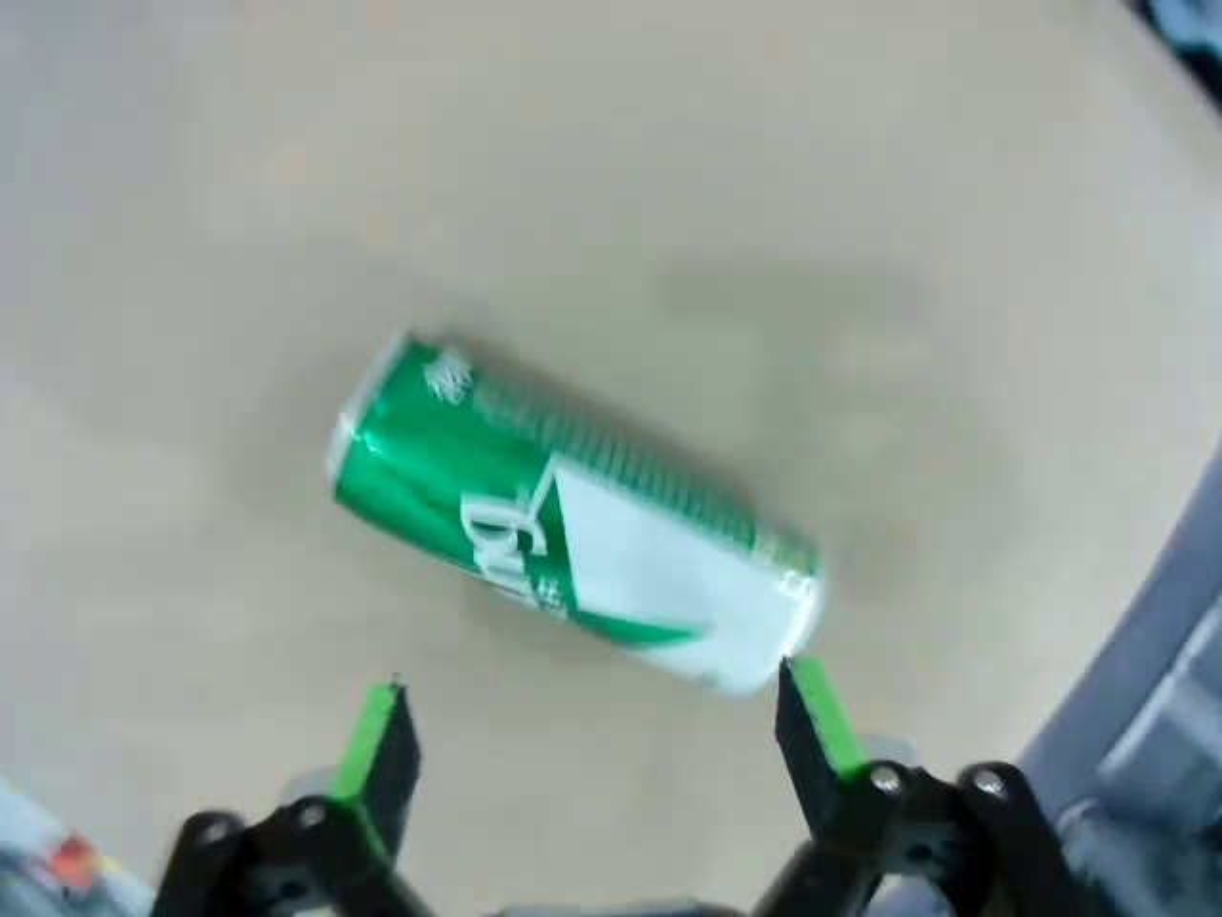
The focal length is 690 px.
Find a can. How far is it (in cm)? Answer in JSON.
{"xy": [455, 457], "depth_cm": 15.9}
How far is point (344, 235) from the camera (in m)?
0.195
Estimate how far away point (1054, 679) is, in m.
0.250
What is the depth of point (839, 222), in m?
0.199
